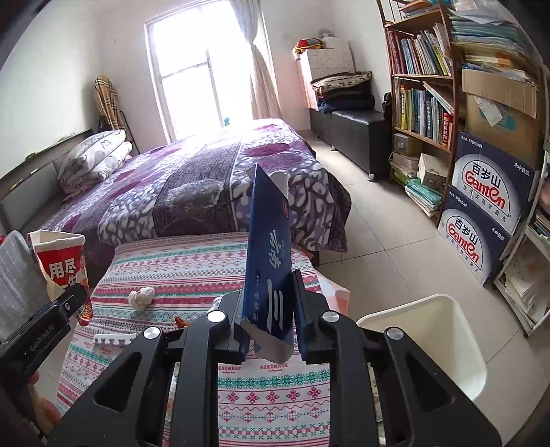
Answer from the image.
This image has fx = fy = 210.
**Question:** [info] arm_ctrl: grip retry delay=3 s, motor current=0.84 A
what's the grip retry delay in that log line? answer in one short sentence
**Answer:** the grip retry delay is 3 s.

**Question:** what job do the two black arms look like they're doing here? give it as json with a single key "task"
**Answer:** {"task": "picking up and tidying items off the floor"}

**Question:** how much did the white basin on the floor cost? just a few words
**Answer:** can't tell from the photo

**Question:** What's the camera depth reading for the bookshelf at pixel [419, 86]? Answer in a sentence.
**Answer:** The bookshelf at pixel [419, 86] lies at roughly 0.688 meters from the camera.

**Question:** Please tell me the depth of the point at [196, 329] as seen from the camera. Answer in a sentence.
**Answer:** The point at [196, 329] lies at roughly 0.067 meters from the camera.

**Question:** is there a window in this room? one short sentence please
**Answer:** yes, there's a bright window on the back wall.

